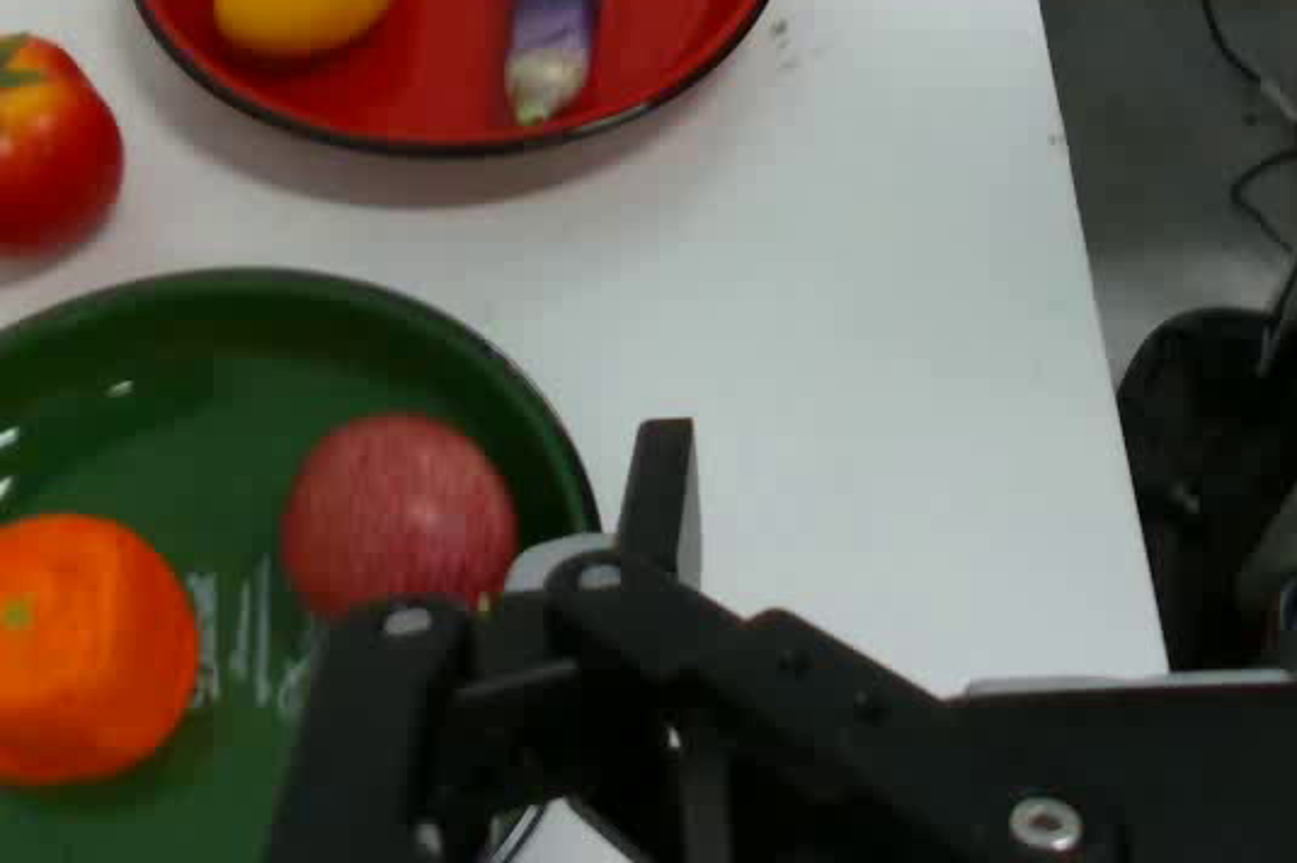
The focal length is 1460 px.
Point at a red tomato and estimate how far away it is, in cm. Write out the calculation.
Location: (61, 149)
Edges: (61, 52), (61, 246)
Apparent size = 246 - 52 = 194 px
Physical size ≈ 6.2 cm
Distance = focal length * physical size / apparent size = 1460 * 6.2 / 194 = 46.7 cm
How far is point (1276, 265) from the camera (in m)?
1.25
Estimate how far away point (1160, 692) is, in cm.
12.2
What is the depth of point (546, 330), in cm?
48.7
